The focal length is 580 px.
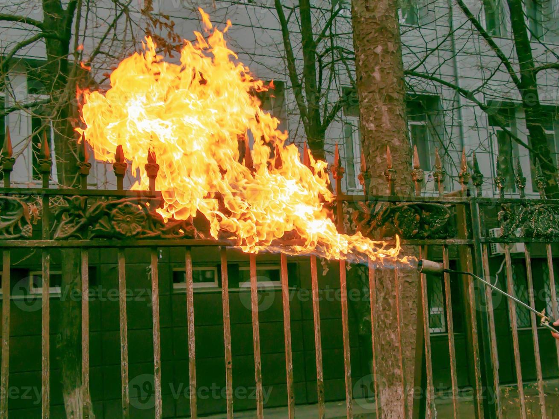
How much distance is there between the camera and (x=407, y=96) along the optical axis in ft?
36.2

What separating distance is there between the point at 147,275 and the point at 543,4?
421 inches

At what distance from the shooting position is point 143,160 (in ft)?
15.6

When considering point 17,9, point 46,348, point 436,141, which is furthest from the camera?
point 436,141

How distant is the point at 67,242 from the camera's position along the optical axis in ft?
12.0

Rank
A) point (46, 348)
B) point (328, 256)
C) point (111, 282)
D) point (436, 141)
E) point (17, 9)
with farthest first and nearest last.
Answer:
point (436, 141), point (111, 282), point (17, 9), point (328, 256), point (46, 348)

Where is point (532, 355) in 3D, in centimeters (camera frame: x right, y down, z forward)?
(565, 326, 1289)

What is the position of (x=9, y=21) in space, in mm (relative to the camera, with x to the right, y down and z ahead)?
(-4052, -2825, 8730)

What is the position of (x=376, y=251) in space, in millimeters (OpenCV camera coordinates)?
(727, 312, 4333)

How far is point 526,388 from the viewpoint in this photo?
12080mm

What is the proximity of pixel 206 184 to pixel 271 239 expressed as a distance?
0.61 m

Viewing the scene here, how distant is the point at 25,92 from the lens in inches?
380

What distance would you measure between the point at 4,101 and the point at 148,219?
572 cm

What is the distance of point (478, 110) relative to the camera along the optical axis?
1312 cm

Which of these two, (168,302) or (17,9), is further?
(168,302)

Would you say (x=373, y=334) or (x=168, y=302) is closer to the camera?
(x=373, y=334)

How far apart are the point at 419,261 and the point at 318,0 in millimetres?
9873

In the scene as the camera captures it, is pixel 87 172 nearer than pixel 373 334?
Yes

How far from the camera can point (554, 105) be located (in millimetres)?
12820

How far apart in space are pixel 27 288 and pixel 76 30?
4.40m

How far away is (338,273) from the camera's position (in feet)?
37.6

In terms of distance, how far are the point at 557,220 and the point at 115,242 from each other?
144 inches

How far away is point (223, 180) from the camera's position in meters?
4.20
